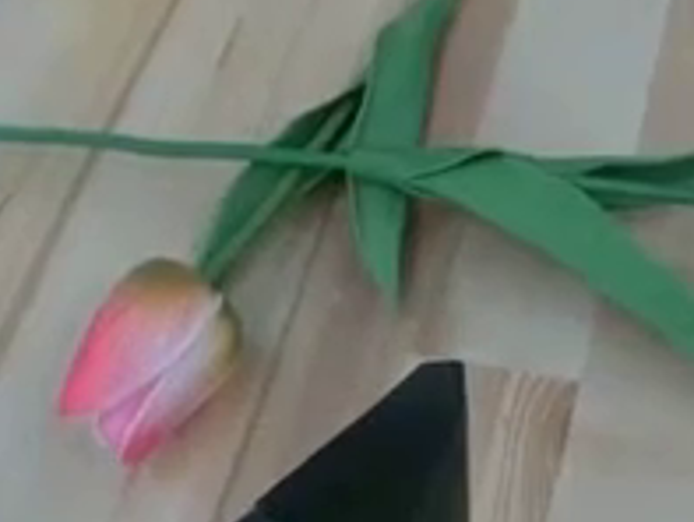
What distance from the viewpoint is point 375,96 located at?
1.029 ft

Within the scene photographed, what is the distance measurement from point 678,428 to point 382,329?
0.078m

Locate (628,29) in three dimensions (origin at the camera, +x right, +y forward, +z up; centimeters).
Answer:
(8.0, 31.3, 6.5)

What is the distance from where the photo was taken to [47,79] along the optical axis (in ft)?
1.221

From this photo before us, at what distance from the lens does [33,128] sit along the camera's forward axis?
0.364m

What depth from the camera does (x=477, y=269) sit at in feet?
0.952

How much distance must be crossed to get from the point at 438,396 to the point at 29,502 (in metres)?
0.222

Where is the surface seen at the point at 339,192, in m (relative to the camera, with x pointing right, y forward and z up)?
(-0.001, 0.315, 0.019)

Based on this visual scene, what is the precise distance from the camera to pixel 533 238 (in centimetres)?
27.3

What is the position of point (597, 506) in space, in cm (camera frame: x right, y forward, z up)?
(5.6, 25.2, -5.5)

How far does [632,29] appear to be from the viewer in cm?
31.3

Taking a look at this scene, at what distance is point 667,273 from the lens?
262 millimetres

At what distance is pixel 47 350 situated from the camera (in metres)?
0.319

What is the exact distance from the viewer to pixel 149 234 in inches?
12.94

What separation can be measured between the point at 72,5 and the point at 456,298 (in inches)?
7.06
